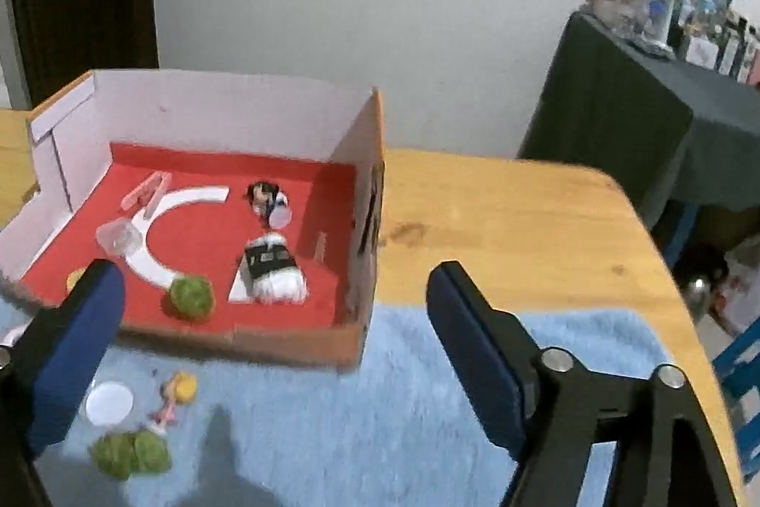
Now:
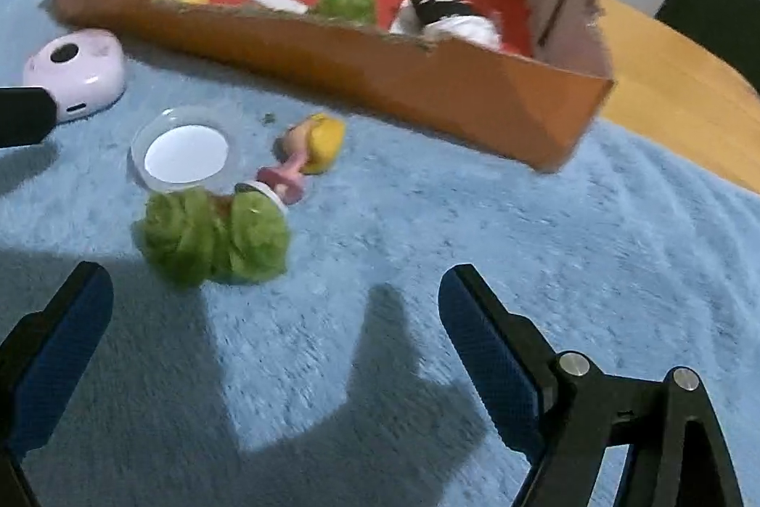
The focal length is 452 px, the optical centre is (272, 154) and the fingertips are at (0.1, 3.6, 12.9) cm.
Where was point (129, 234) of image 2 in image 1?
[86, 452]
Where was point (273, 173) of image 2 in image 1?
[157, 416]
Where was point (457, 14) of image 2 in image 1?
[278, 269]
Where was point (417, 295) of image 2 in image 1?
[249, 473]
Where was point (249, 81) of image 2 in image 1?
[139, 345]
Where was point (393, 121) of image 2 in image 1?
[235, 360]
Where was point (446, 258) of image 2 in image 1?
[269, 447]
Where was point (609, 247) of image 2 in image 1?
[397, 414]
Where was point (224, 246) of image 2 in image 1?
[136, 460]
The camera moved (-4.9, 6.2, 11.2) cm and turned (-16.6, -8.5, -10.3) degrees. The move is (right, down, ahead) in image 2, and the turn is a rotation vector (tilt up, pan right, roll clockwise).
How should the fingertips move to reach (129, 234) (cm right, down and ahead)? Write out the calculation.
Match in image 1: (86, 452)
Lens distortion: too large to triangulate
Depth by eye ~ 14.5 cm
Right of the camera ~ -4.8 cm
Down from the camera ~ 2.7 cm
From the fingertips = (right, down, depth) - fingertips = (-4.8, 2.7, 14.5) - (0.1, 3.6, 12.9) = (-4.9, -0.9, 1.6) cm
Would closing now pinch that exact spot? no
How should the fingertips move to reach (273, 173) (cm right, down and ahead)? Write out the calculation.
Match in image 1: (157, 416)
Lens distortion: too large to triangulate
Depth by eye ~ 15.0 cm
Right of the camera = (x - centre x) * depth / focal length = (273 - 272) * 15.0 / 452 = 0.0 cm
Down from the camera = (y - centre y) * depth / focal length = (173 - 154) * 15.0 / 452 = 0.6 cm
From the fingertips = (right, down, depth) - fingertips = (0.0, 0.6, 15.0) - (0.1, 3.6, 12.9) = (-0.1, -3.0, 2.1) cm
Would closing now pinch that exact spot? no
